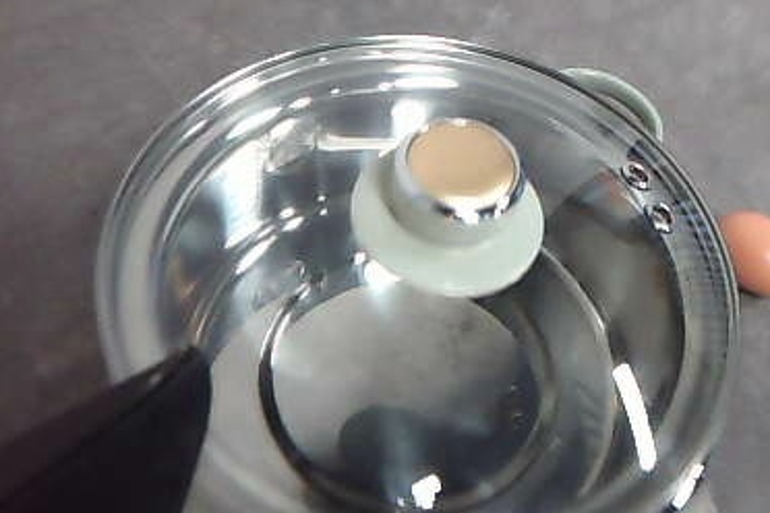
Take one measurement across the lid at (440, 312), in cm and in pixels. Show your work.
True size ≈ 23.6 cm
Edge pixels: (99, 253), (725, 362)
Size in pixels = √((725 − 99)² + (362 − 253)²) = 635 px
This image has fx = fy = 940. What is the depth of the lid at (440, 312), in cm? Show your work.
Distance from the camera = focal length × true size ÷ size in pixels = 940 × 23.6 ÷ 635 = 34.9 cm
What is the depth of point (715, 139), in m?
0.633
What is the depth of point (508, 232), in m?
0.332
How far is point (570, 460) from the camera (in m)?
0.413
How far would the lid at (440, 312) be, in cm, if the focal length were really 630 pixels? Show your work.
Distance from the camera = focal length × true size ÷ size in pixels = 630 × 23.6 ÷ 635 = 23.4 cm
